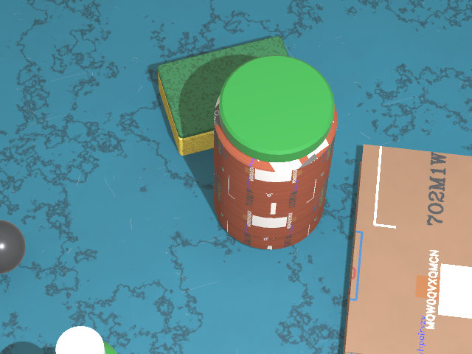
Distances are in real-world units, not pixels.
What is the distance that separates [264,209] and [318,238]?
85 millimetres

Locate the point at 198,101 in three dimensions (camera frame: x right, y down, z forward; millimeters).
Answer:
(-29, -58, 1086)

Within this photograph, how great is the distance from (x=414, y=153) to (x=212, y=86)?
162 millimetres

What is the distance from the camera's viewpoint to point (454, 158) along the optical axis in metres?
1.073

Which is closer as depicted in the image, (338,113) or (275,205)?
(275,205)

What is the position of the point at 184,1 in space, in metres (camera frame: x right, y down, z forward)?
(-0.043, -0.145, 1.170)

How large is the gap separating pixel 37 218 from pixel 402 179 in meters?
0.276

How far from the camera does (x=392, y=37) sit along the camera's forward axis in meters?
1.157

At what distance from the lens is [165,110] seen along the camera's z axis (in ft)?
3.679

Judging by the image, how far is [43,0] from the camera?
1168 mm

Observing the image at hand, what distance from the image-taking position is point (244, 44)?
1110 mm

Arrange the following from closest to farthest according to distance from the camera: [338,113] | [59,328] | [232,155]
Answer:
[232,155], [59,328], [338,113]

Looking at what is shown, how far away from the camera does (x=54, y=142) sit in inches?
43.57

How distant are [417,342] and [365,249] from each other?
0.261ft

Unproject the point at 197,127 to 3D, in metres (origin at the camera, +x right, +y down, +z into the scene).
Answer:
(-0.029, -0.038, 1.076)

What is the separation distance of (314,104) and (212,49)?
0.710 ft

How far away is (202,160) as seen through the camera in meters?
1.102

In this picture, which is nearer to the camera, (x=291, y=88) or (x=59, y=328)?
(x=291, y=88)

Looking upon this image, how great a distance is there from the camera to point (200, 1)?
117.0 cm

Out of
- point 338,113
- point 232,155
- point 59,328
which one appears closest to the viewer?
point 232,155

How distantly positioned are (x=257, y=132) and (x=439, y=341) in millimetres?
205

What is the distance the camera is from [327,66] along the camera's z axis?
3.749 ft
